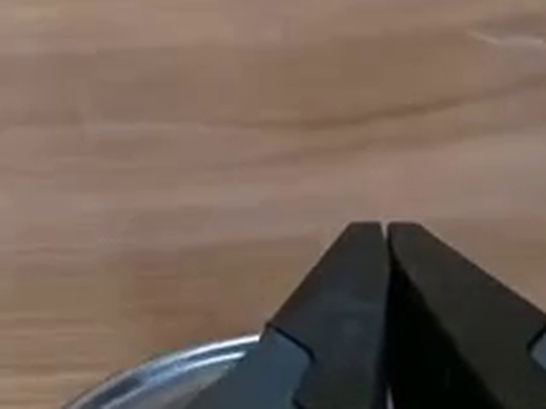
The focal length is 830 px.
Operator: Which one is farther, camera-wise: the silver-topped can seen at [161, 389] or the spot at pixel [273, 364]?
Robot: silver-topped can seen at [161, 389]
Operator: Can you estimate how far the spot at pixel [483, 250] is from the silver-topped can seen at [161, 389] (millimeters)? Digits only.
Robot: 68
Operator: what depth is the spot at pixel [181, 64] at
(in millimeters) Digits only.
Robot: 149
